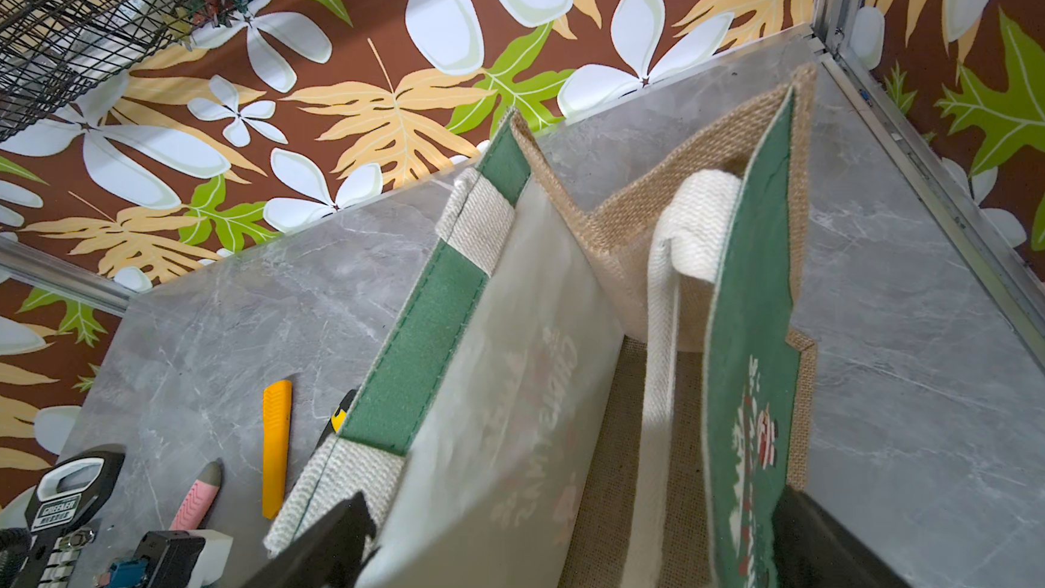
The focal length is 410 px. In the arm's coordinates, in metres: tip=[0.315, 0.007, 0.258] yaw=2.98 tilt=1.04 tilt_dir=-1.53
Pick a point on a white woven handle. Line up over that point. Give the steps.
White woven handle: at (693, 225)
Where the gripper would land: (676, 542)
Gap right in the picture ~ 0.042 m
Gap up in the picture ~ 0.080 m
Picture right, in the arm's axes = (cos(yaw), sin(yaw)) = (cos(2.98), sin(2.98)) = (-0.987, 0.161)
Picture up, in the arm's axes = (-sin(yaw), cos(yaw)) = (-0.161, -0.987)
Move = gap right * picture right + gap up * picture up = 0.042 * (-0.987, 0.161) + 0.080 * (-0.161, -0.987) = (-0.054, -0.072) m
Target = tip + move = (0.315, 0.007) + (-0.054, -0.072) = (0.261, -0.065) m
Length of the move = sqrt((-0.054)**2 + (-0.072)**2) = 0.090 m
Lined up already (within 0.02 m)? 0.090 >= 0.02, so no
